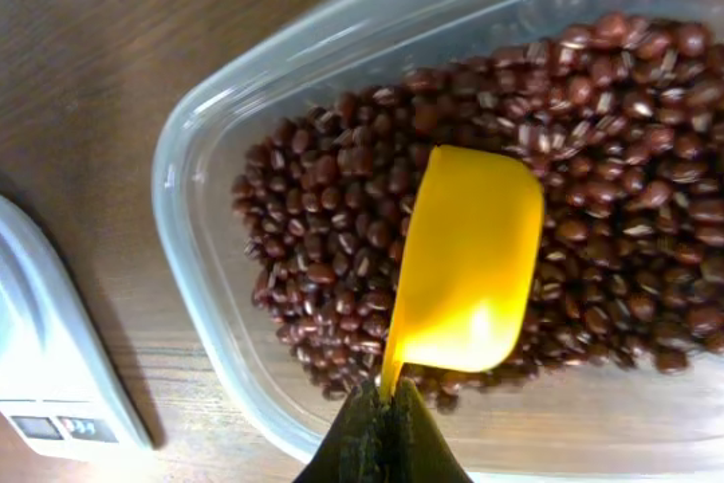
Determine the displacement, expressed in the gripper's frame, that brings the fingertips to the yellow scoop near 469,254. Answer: right by 19 mm / up by 26 mm / forward by 20 mm
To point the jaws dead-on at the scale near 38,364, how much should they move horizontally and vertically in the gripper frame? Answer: left by 238 mm / down by 125 mm
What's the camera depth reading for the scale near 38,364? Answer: roughly 290 mm
